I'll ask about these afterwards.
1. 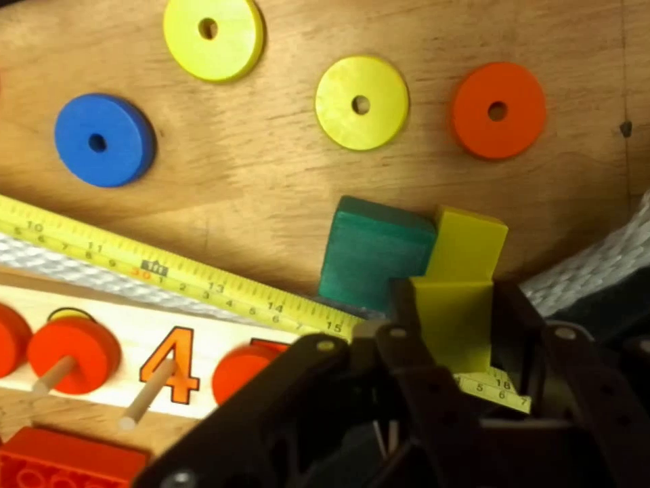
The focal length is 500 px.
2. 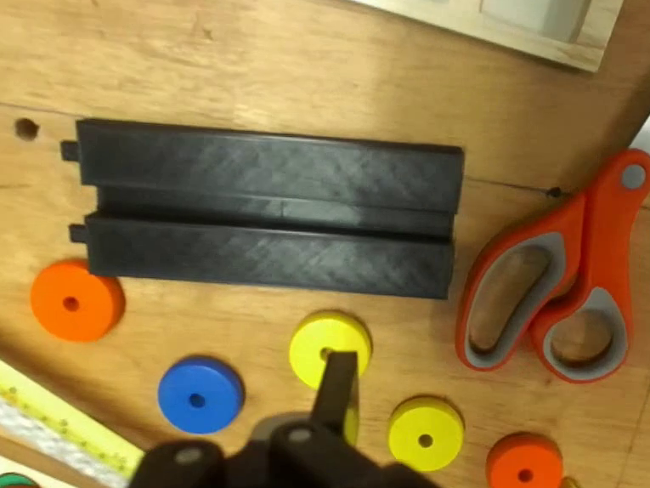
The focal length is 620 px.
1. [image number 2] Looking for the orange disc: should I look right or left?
left
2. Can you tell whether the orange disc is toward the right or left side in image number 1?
right
